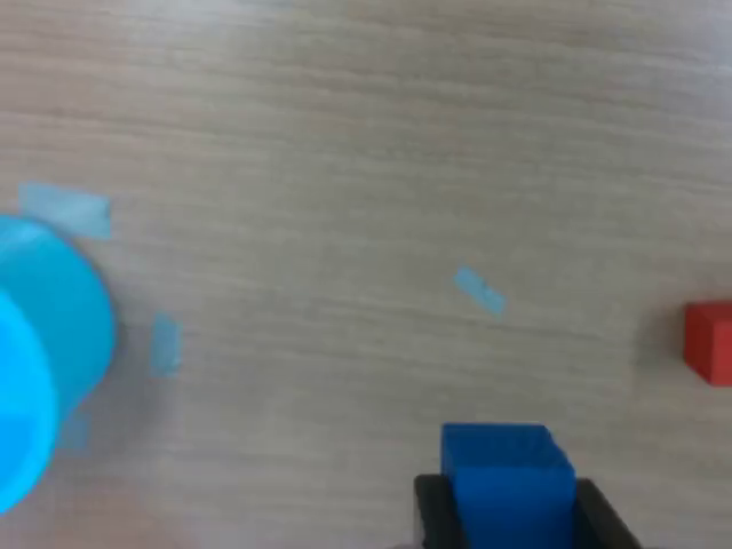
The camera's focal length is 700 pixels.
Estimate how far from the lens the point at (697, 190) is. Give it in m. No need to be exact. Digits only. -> 0.26
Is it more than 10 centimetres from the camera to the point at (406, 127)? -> Yes
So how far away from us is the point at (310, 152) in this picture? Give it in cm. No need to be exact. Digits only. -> 26
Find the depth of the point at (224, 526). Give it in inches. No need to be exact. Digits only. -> 12
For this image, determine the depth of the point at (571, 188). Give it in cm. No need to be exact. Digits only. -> 26
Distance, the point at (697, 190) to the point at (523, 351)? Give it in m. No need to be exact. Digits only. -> 0.09
